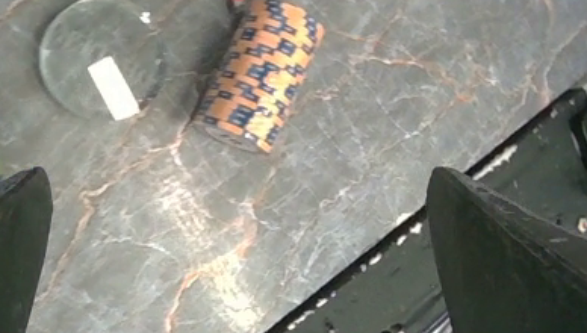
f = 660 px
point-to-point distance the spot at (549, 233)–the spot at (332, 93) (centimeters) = 26
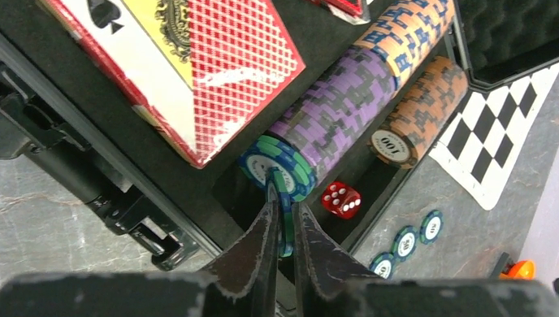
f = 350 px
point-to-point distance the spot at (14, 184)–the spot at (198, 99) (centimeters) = 11
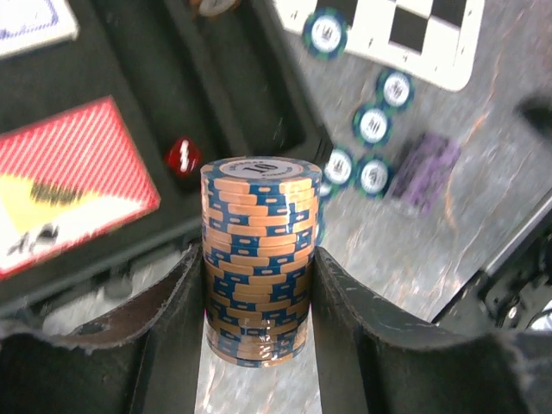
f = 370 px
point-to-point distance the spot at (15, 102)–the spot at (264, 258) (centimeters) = 18
